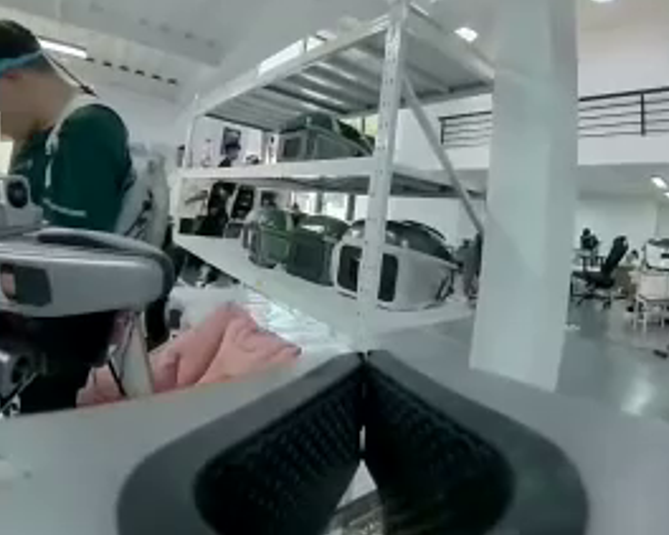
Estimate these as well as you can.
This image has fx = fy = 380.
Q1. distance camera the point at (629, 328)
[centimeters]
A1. approximately 374.7 cm

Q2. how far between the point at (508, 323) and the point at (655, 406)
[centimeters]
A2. approximately 180.8 cm

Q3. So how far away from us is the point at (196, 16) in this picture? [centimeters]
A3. approximately 292.0 cm

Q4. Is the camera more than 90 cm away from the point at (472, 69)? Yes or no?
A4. yes

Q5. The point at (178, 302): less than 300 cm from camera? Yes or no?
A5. yes

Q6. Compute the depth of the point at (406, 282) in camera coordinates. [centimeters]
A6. approximately 115.6 cm

